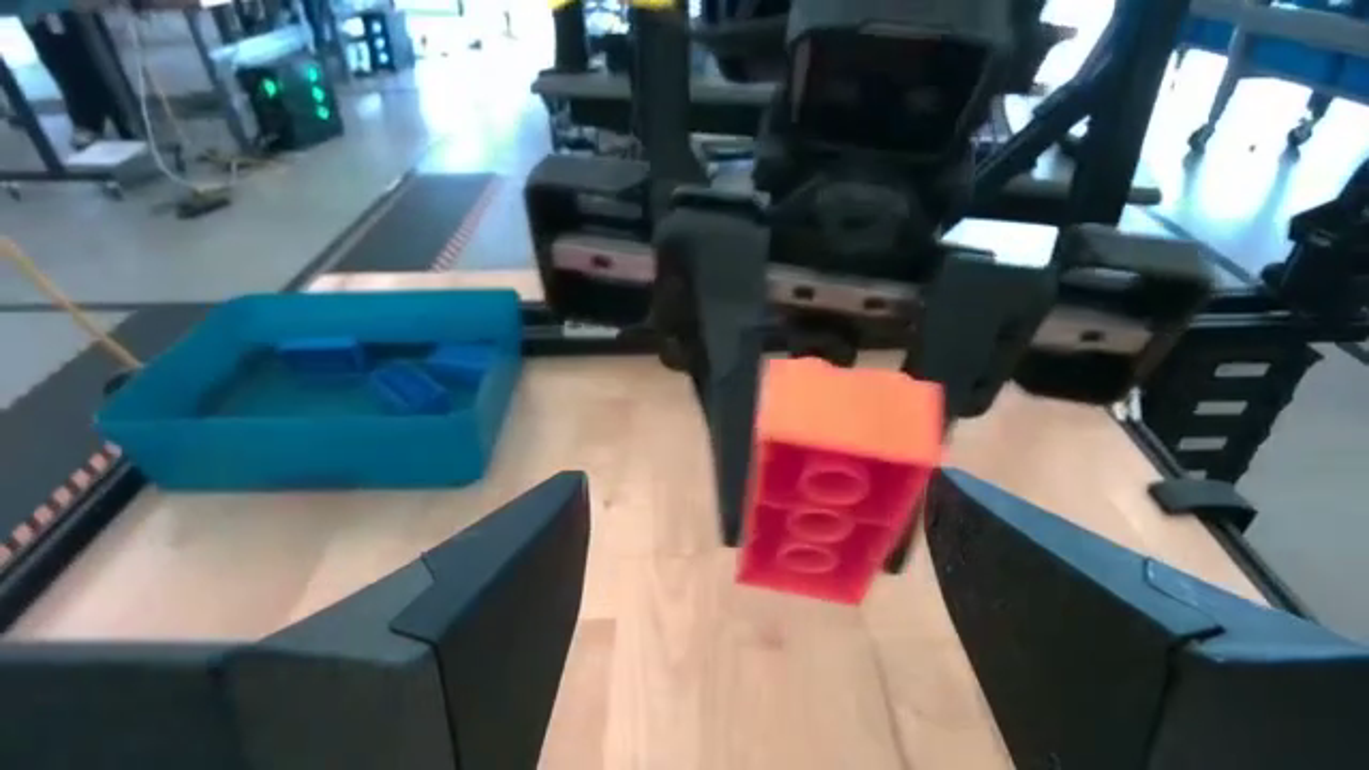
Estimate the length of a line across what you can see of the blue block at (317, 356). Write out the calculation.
True size ≈ 7.5 cm
Endpoints: (279, 356), (364, 356)
Size in the image = 364 − 279 = 85 px
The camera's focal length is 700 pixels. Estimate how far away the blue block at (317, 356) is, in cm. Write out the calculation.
Distance from the camera = focal length × true size / size in the image = 700 × 7.5 / 85 = 61.8 cm
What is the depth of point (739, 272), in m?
0.180
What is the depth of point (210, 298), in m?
2.571
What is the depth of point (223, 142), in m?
4.020
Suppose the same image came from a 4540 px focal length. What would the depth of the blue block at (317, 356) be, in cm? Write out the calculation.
Distance from the camera = focal length × true size / size in the image = 4540 × 7.5 / 85 = 400.6 cm
